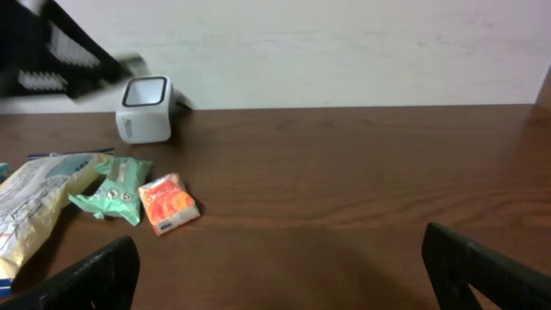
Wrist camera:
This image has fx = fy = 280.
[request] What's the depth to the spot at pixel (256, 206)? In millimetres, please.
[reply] Depth: 354 millimetres.
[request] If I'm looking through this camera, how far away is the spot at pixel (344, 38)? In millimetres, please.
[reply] Roughly 541 millimetres from the viewpoint.
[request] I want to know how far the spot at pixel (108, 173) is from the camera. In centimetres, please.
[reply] 35.6 centimetres or so.
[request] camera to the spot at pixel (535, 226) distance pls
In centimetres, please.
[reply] That's 31.5 centimetres.
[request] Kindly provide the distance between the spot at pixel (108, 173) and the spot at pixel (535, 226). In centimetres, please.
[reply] ~51.3 centimetres
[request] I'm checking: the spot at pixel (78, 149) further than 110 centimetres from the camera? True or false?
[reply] False.
